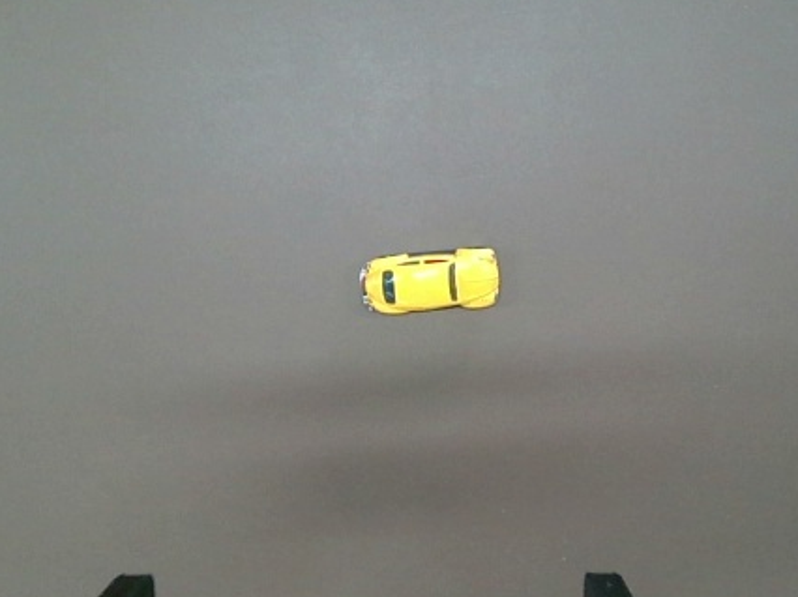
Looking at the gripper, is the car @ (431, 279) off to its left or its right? With respect to the fingers, the car @ (431, 279) is located on the right.
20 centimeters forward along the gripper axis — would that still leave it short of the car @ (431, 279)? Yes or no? Yes.
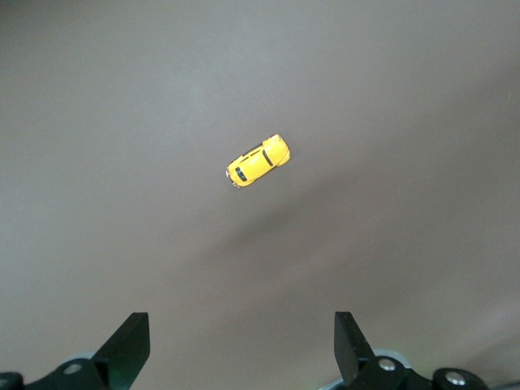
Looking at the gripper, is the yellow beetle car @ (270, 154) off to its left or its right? With respect to the fingers, the yellow beetle car @ (270, 154) is located on the right.
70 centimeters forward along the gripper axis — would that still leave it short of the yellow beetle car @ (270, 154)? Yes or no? No.
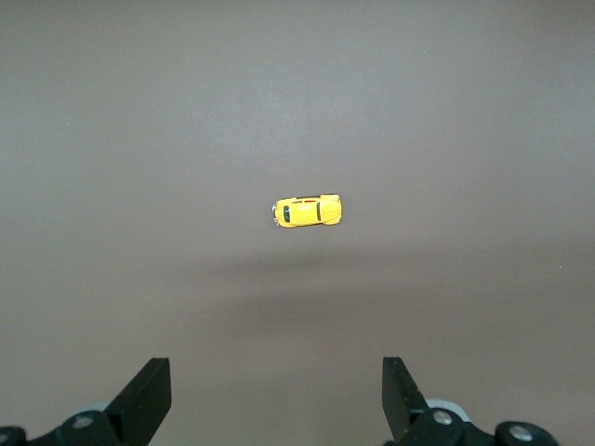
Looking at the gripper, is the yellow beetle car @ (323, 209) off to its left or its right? With respect to the fingers, the yellow beetle car @ (323, 209) is located on the right.
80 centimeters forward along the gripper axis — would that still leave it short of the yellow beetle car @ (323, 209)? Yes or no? No.
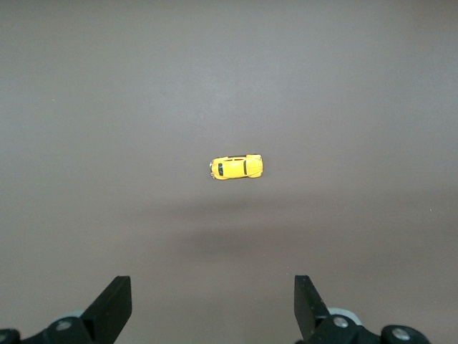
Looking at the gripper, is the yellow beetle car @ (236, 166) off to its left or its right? With respect to the fingers, the yellow beetle car @ (236, 166) is located on the right.
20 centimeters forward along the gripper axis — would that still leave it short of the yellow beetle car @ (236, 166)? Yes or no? Yes.
